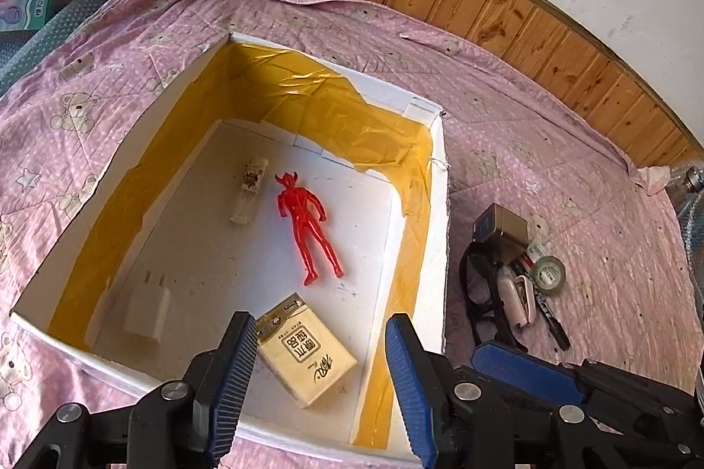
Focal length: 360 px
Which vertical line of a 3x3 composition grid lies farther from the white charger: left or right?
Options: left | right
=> right
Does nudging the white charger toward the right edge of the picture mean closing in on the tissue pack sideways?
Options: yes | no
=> yes
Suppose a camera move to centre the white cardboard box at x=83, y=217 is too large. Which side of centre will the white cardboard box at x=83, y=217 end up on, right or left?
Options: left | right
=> right
